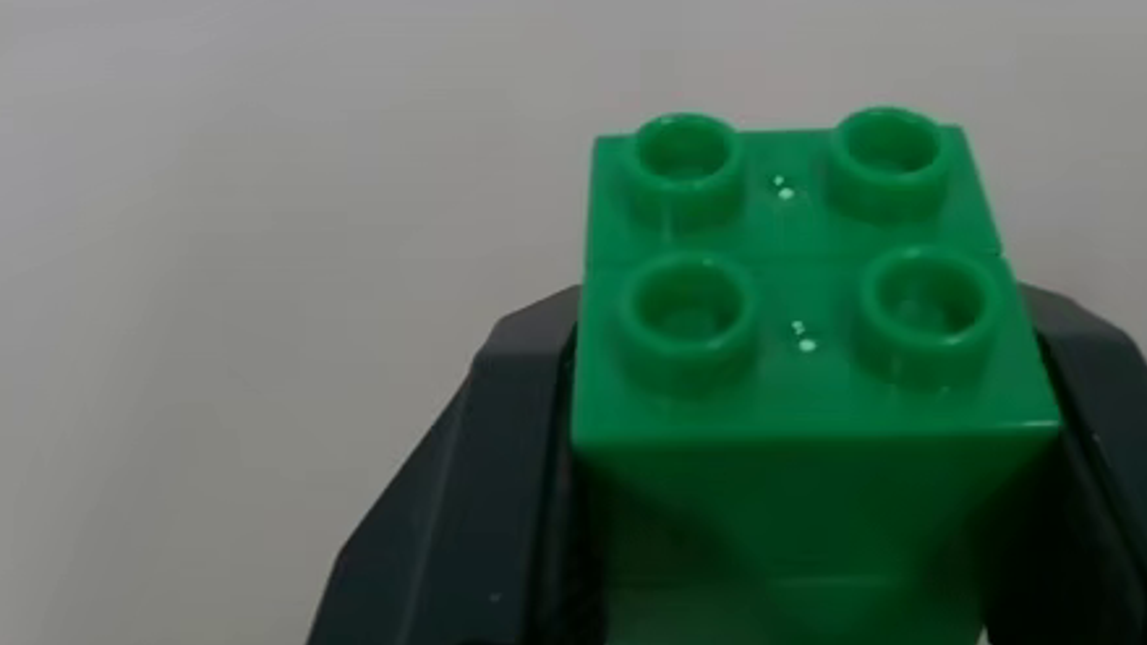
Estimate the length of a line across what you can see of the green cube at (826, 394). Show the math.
True span: about 3.1 cm
Endpoints: (572, 401), (1047, 389)
Apparent span = sqrt((1047 - 572)^2 + (401 - 389)^2) = 475 px
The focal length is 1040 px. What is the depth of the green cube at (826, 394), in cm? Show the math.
Depth = focal length * true span / apparent span = 1040 * 3.1 / 475 = 6.8 cm
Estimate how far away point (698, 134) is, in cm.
8.1
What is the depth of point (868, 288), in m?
0.070
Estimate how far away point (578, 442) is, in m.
0.066
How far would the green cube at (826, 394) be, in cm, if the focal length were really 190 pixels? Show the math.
Depth = focal length * true span / apparent span = 190 * 3.1 / 475 = 1.2 cm
